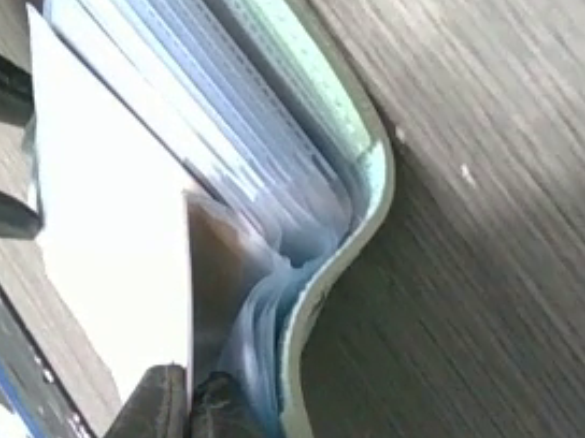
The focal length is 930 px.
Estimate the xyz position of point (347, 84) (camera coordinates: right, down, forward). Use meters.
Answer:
(0.007, -0.019, 0.136)

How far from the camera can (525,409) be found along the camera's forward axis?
5.54 inches

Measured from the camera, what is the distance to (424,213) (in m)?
0.14

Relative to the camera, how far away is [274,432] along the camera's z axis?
137mm

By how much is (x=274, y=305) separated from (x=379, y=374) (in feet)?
0.11

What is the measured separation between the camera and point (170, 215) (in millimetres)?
149

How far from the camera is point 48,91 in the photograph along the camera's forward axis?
164 millimetres

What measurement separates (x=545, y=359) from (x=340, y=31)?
0.05 metres

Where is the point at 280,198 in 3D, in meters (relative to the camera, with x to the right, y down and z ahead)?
(-0.002, -0.003, 0.141)

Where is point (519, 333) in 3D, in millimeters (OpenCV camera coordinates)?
(32, 16, 135)

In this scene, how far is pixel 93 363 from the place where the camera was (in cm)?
29.0

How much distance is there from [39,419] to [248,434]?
0.946 ft

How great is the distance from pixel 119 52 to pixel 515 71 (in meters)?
0.06

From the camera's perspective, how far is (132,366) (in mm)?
187

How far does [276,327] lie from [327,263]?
1.3cm

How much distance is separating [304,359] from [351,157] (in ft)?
0.19

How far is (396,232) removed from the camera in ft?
0.48

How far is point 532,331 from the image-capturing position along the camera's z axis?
5.22 inches
